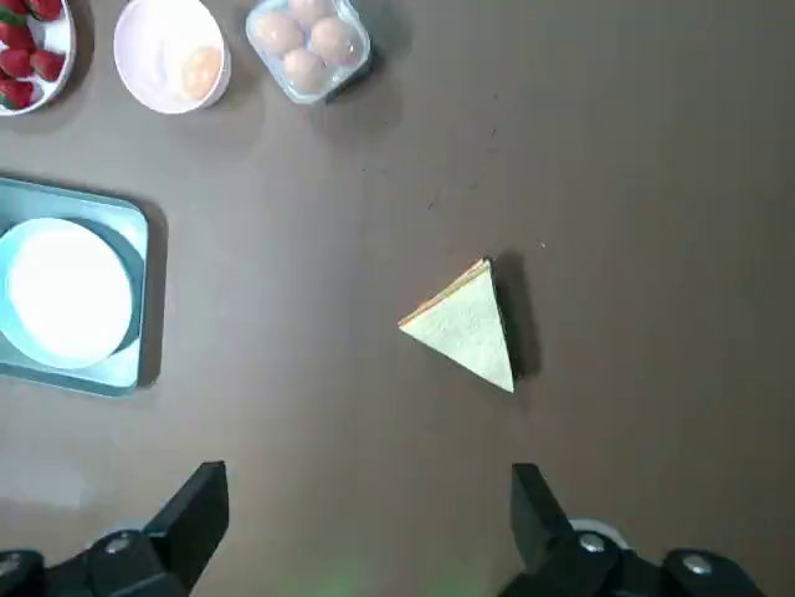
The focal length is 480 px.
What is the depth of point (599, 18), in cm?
48.8
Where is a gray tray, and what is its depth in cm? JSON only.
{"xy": [112, 218], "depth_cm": 56.9}
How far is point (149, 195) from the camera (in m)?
0.567
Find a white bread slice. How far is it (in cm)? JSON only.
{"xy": [460, 322], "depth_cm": 51.8}
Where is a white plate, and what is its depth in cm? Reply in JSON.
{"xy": [54, 36], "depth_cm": 53.6}
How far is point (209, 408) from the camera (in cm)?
61.7
